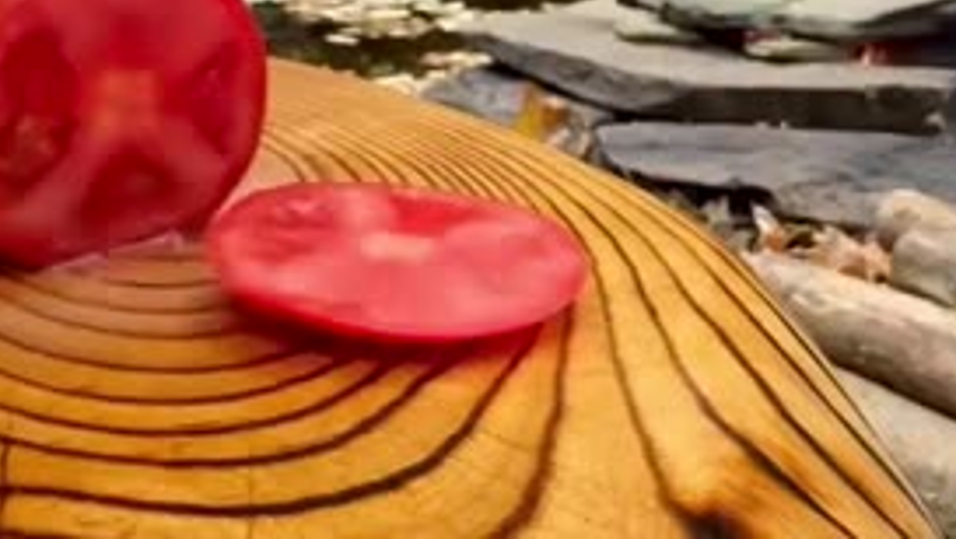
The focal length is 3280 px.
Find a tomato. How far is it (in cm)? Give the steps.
Pixel: (393, 260)
Edges: (208, 246), (583, 278)
Apparent size = √((583 - 208)² + (278 - 246)²) = 376 px
Actual size ≈ 7.9 cm
Depth = focal length · actual size / apparent size = 3280 · 7.9 / 376 = 68.9 cm
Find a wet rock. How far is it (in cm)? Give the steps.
Pixel: (705, 75)
Edges: (470, 40), (940, 110)
Apparent size = √((940 - 470)² + (110 - 40)²) = 475 px
Actual size ≈ 26.2 cm
Depth = focal length · actual size / apparent size = 3280 · 26.2 / 475 = 180.9 cm
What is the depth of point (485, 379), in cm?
66.6
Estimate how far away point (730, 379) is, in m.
0.692
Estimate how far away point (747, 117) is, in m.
1.779
